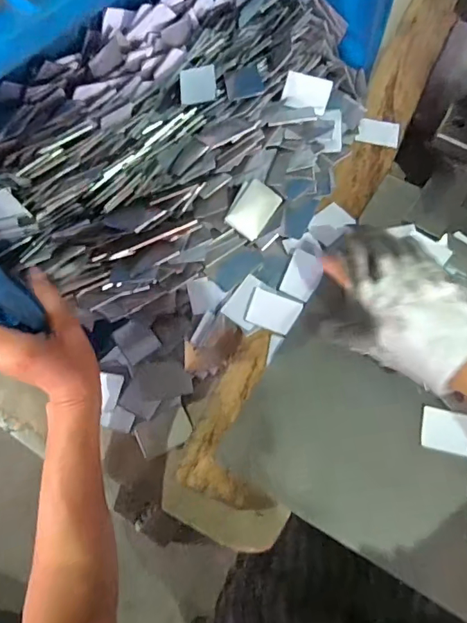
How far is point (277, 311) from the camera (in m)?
0.439
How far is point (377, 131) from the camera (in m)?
0.535
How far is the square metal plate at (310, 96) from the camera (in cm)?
49.2
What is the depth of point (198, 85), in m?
0.456
